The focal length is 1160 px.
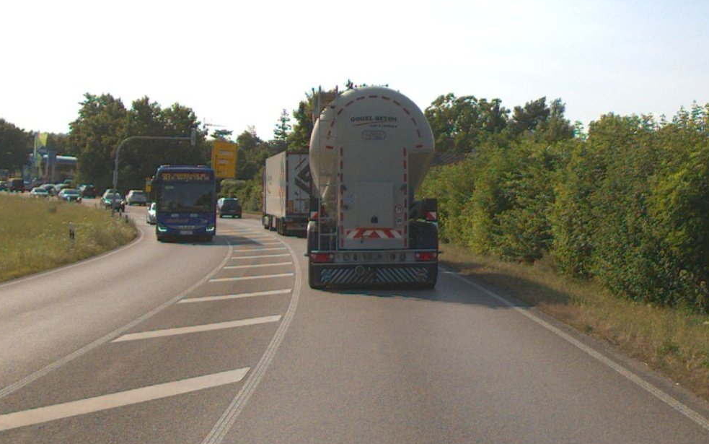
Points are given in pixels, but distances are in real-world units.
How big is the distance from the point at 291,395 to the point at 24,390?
2292 mm

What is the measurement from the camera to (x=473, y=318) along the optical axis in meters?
16.5

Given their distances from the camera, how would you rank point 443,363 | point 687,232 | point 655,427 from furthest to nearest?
point 687,232
point 443,363
point 655,427

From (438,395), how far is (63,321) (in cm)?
819

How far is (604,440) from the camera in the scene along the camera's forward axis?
780 cm

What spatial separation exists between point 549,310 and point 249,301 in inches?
201

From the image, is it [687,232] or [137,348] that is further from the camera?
[687,232]

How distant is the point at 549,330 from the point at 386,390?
5.56m

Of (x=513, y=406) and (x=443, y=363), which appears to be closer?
(x=513, y=406)

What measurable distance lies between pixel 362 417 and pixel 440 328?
661 cm

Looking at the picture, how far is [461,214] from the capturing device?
4249 centimetres

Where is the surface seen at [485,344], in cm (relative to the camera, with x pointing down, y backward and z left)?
(135, -1342, -152)

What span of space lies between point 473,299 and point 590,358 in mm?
7516

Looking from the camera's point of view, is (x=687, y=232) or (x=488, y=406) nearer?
(x=488, y=406)

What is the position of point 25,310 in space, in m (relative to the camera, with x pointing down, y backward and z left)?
(1.27, -18.11, 4.95)

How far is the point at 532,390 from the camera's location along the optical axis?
1002 centimetres

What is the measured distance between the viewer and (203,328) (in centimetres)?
1535

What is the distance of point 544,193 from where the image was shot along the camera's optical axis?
3167cm

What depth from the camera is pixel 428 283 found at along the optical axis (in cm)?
2195

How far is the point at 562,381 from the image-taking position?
1057cm

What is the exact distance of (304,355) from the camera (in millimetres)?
12460

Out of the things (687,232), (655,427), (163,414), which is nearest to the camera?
(655,427)

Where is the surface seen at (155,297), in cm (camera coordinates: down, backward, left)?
(125, -2059, 343)
